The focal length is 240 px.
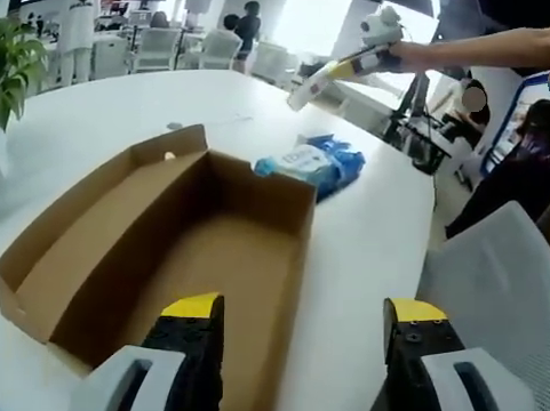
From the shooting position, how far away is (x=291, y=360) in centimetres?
21.5

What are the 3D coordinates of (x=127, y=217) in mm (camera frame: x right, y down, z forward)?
(-143, 13, 203)

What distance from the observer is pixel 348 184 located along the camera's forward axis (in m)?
0.525

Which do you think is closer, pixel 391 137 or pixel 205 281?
pixel 205 281

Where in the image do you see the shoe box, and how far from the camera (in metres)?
(168, 264), 0.263 metres

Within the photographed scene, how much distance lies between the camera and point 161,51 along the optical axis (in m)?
2.275

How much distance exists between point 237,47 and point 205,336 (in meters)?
3.253

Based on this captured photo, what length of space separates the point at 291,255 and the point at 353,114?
2.378m

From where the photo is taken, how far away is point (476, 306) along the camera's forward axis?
0.226 meters

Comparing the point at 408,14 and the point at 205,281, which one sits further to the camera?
the point at 408,14

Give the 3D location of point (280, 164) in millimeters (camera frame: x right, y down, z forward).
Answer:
(9, -65, 384)

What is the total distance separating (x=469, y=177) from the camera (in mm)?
3335

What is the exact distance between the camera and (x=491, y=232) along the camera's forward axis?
28.6 cm

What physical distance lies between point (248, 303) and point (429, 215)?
51.0 centimetres

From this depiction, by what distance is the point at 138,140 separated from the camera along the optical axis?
1.438ft

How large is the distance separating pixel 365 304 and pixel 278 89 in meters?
1.042

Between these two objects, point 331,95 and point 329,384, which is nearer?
point 329,384

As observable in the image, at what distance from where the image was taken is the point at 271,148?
55.6cm
